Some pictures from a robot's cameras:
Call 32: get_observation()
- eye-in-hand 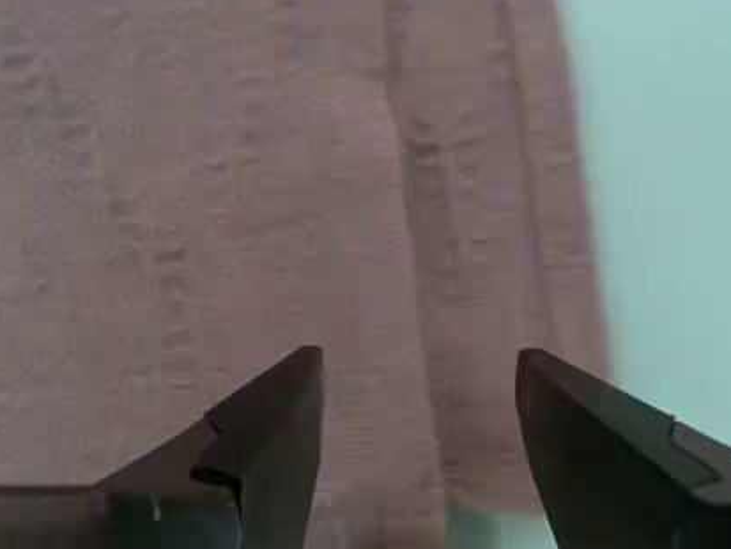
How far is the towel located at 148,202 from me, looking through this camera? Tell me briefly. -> Estimated at 13.5 cm.
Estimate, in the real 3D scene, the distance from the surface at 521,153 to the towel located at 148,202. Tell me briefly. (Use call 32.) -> Roughly 9.3 cm in a straight line.
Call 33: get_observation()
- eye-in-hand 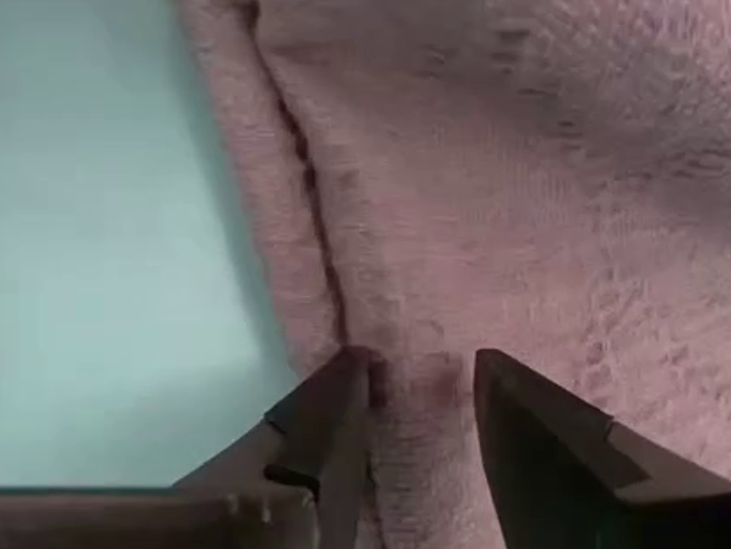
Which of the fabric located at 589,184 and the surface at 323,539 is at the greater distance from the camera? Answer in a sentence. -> The fabric located at 589,184 is further.
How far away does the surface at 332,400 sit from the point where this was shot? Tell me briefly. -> Close to 7.9 cm.
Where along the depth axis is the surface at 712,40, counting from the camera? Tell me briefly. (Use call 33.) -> Maybe 10.9 cm.
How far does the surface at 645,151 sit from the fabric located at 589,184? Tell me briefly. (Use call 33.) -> Just about 1.3 cm.
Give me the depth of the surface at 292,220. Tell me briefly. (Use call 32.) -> About 13.8 cm.
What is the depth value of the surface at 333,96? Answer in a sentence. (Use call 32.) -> It's about 14.0 cm away.
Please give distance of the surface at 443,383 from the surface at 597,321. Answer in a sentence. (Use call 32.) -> It's about 4.4 cm.
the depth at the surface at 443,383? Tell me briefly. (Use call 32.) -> 13.9 cm from the camera.
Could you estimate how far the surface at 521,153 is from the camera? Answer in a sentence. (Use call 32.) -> I'd say 14.5 cm.
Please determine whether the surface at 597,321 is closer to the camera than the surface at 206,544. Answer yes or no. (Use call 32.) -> no
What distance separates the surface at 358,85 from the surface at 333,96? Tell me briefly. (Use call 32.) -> Roughly 0.7 cm in a straight line.
